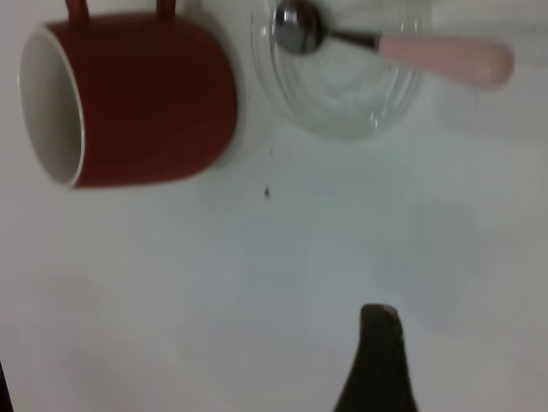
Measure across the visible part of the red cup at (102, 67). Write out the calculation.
True span ≈ 10.8 cm
Endpoints: (18, 77), (226, 54)
Span in the image = √((226 − 18)² + (77 − 54)²) = 209 px
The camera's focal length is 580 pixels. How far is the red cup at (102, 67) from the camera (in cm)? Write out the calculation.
Depth = focal length × true span / span in the image = 580 × 10.8 / 209 = 30.0 cm
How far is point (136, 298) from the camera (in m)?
0.46
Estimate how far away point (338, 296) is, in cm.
29.3
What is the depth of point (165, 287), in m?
0.42
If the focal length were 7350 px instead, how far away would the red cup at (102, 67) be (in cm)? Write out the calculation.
Depth = focal length × true span / span in the image = 7350 × 10.8 / 209 = 379.8 cm
